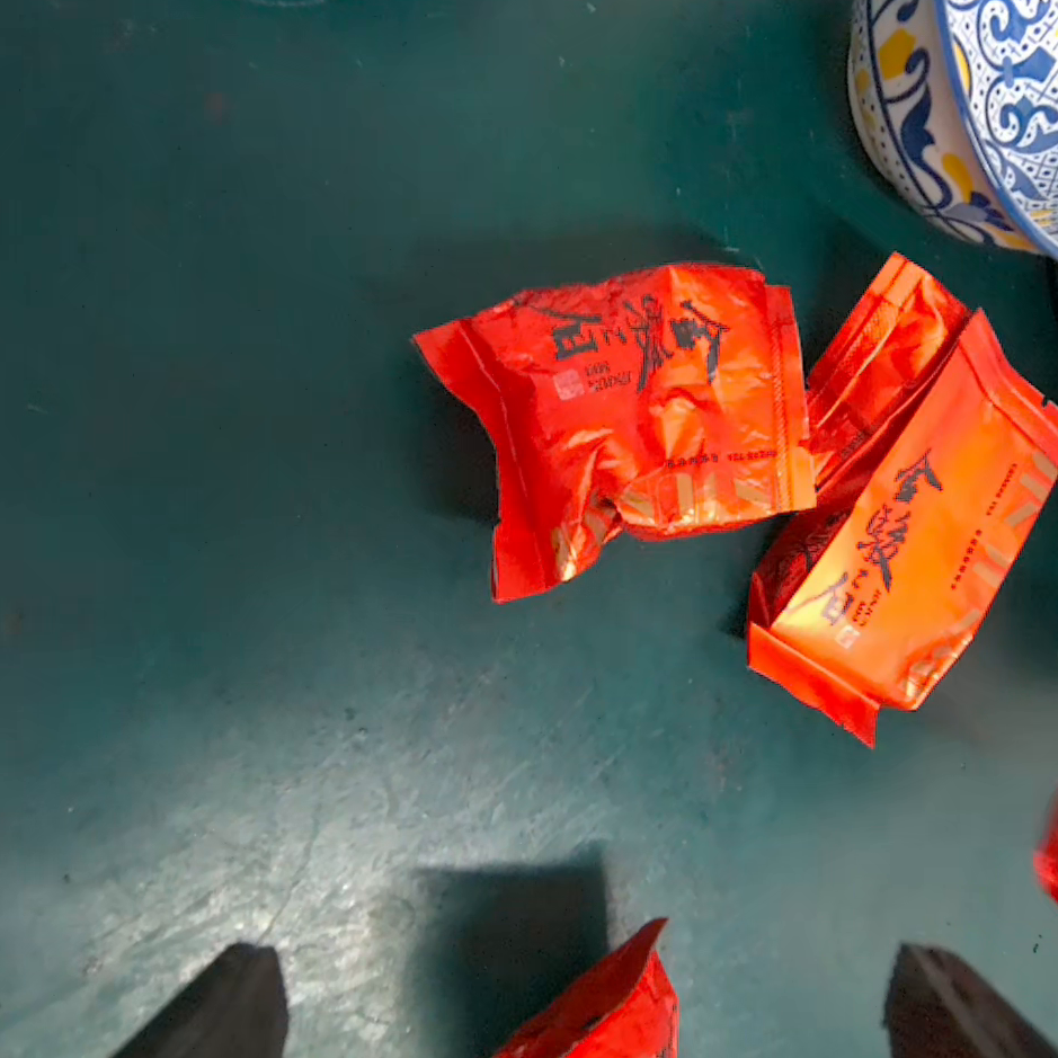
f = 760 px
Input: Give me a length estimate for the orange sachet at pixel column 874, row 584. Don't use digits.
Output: Four inches
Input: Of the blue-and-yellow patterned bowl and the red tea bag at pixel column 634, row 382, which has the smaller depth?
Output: The red tea bag
